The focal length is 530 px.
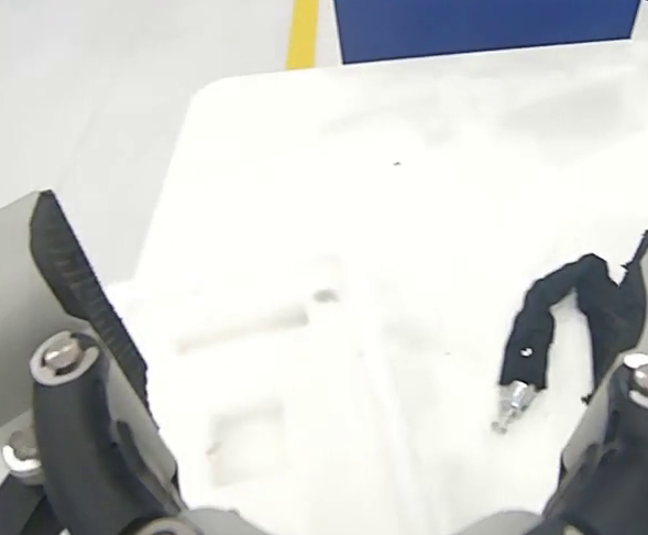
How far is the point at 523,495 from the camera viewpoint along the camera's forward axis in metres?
0.33

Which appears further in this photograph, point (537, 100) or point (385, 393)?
point (537, 100)

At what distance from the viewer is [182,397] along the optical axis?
0.37 metres

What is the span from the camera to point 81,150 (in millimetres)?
1608

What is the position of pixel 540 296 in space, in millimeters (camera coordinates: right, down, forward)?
(167, 23, 399)

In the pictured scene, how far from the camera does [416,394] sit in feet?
1.25

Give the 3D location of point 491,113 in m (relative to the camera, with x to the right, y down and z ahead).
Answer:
(0.183, -0.167, 0.552)

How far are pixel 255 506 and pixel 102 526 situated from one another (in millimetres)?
271

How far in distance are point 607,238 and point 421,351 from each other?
0.634 ft

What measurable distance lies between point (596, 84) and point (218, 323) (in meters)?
0.48

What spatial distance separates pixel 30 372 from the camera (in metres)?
0.08

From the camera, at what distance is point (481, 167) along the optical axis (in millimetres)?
506

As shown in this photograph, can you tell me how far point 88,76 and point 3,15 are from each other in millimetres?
826

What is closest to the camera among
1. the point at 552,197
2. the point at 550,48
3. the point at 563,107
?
the point at 552,197

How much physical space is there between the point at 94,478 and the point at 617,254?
0.44 meters

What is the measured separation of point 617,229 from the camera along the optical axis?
43.5 centimetres

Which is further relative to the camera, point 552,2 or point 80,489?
point 552,2

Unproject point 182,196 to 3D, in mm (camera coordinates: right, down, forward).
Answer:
(-143, -72, 541)

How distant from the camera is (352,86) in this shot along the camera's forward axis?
2.033 ft

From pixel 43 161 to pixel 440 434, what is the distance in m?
1.60

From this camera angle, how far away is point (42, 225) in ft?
0.34

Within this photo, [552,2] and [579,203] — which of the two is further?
[552,2]

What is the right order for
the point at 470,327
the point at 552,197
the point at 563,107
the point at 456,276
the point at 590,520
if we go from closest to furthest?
1. the point at 590,520
2. the point at 470,327
3. the point at 456,276
4. the point at 552,197
5. the point at 563,107
